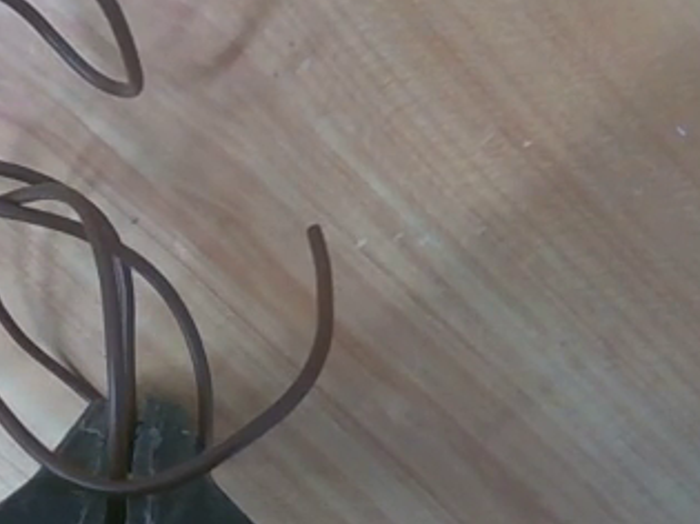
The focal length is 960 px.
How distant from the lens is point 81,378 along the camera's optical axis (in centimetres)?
14.6

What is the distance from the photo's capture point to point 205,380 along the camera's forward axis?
0.141m

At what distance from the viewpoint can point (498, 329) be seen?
13.3 cm

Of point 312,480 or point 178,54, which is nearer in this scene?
point 178,54

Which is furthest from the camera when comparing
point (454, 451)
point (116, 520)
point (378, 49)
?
point (454, 451)

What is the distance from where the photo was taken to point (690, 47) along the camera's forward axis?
11.7 centimetres

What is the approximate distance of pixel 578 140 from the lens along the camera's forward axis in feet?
0.402

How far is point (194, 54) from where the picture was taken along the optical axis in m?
0.124

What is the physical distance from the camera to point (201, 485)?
10.4 centimetres

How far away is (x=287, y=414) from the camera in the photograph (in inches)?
5.48

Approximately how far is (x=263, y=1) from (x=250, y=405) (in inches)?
2.32

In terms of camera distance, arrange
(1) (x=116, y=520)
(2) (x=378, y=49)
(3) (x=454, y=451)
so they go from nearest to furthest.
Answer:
(1) (x=116, y=520) < (2) (x=378, y=49) < (3) (x=454, y=451)

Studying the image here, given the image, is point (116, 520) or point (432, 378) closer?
point (116, 520)

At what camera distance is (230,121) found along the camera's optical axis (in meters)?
0.127

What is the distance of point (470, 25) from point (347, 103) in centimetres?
1.7

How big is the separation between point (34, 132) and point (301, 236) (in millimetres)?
41

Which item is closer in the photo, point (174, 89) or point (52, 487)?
point (52, 487)

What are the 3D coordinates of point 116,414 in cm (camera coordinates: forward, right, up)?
(12.0, -3.0, -2.0)

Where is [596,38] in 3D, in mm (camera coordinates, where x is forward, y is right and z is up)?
(118, 27, 25)

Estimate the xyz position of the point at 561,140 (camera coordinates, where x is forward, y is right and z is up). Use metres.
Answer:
(0.123, 0.025, 0.014)

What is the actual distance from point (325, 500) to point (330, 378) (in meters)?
0.022

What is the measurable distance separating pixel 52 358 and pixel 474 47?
0.255ft
